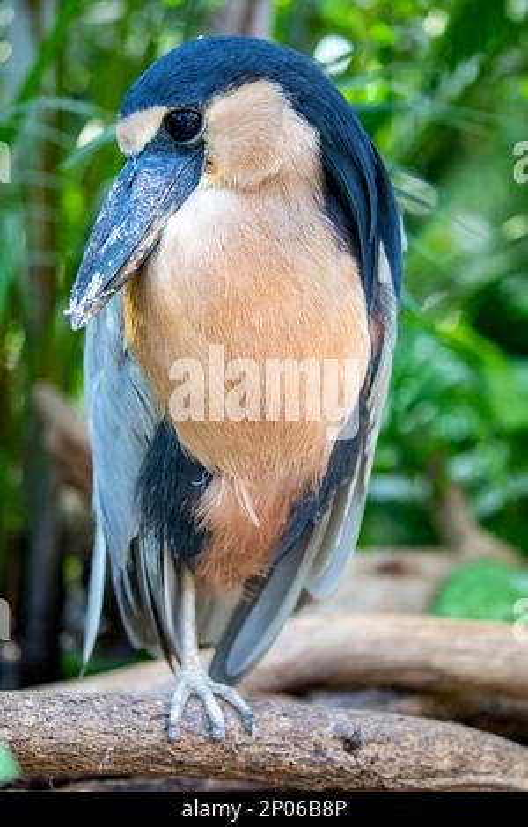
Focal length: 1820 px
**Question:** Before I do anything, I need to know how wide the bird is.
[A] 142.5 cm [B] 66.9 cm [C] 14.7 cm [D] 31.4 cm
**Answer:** [C]

